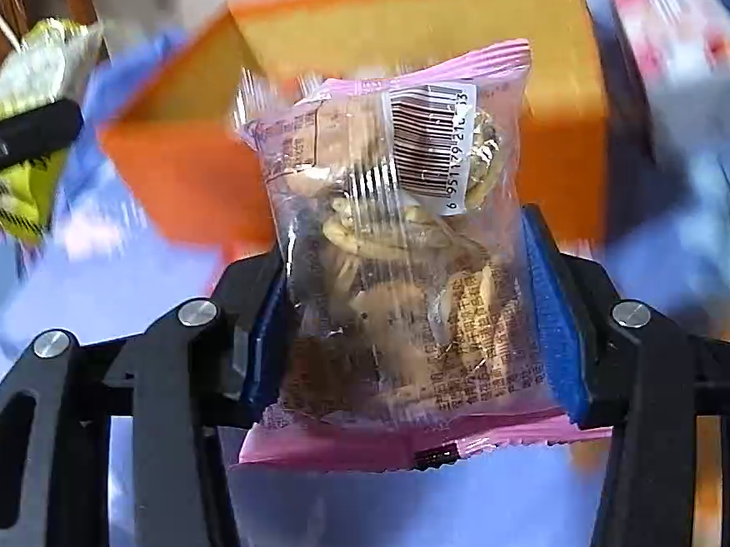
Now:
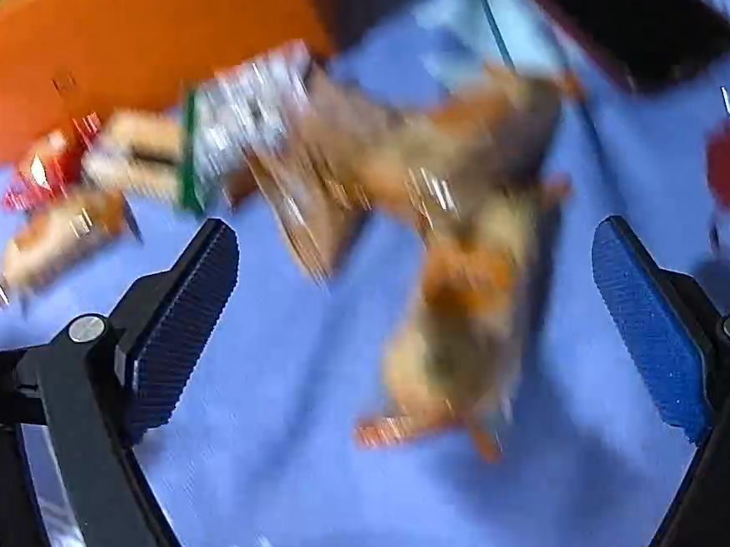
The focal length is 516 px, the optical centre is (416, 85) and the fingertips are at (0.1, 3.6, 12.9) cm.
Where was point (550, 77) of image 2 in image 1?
out of view
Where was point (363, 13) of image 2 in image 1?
[623, 209]
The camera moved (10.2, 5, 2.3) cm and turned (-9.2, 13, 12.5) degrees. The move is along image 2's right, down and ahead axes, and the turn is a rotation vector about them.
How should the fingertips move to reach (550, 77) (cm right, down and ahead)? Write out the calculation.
Same point in image 1: out of view, so can't triangulate
Depth by eye ≈ 23.6 cm
Right of the camera ≈ 6.3 cm
Down from the camera ≈ -0.4 cm
From the fingertips = (right, down, depth) - fingertips = (6.3, -0.4, 23.6) - (0.1, 3.6, 12.9) = (6.2, -4.0, 10.7) cm
Between the fingers? no
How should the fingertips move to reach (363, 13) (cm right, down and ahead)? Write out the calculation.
Same point in image 1: (623, 209)
Lens distortion: too large to triangulate
Depth by eye ≈ 32.2 cm
Right of the camera = (x - centre x) * depth / focal length = (363 - 416) * 32.2 / 516 = -3.3 cm
Down from the camera = (y - centre y) * depth / focal length = (13 - 85) * 32.2 / 516 = -4.5 cm
From the fingertips = (right, down, depth) - fingertips = (-3.3, -4.5, 32.2) - (0.1, 3.6, 12.9) = (-3.4, -8.1, 19.3) cm
Between the fingers? no
